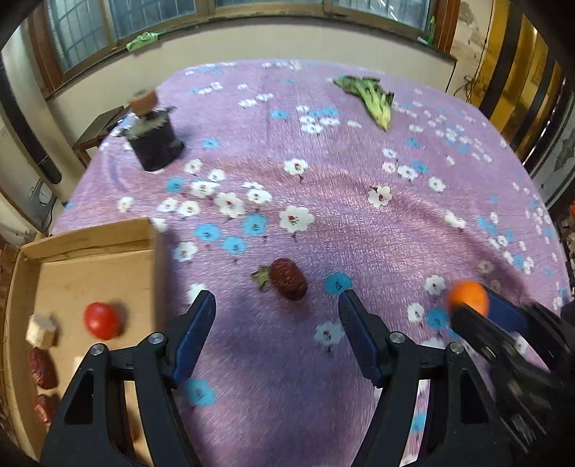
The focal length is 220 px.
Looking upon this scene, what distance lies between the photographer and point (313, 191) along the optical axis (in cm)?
19.8

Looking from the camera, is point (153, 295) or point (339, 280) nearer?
point (153, 295)

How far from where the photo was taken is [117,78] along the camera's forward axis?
0.82 metres

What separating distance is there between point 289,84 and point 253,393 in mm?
441

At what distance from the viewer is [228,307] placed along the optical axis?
15.3cm

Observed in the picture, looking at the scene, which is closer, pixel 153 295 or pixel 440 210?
pixel 153 295

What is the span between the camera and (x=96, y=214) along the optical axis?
0.19 meters

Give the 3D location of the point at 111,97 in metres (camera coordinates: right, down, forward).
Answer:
(-1.081, -0.904, 0.927)

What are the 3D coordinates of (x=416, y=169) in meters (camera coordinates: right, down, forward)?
(0.171, -0.082, 0.223)

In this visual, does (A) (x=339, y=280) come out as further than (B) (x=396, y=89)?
No

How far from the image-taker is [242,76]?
1.205ft

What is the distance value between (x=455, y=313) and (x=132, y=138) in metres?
0.32

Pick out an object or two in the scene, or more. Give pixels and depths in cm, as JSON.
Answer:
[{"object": "red date", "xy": [288, 278], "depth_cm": 14.7}, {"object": "purple cloth", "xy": [359, 223], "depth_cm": 17.8}, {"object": "cardboard box", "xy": [90, 240], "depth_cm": 14.5}]

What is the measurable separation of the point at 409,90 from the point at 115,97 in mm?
1573

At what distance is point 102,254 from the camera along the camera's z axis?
0.16 meters

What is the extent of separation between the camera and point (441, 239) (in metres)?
0.17

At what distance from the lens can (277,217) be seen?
7.20 inches

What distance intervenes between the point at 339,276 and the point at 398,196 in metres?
0.09
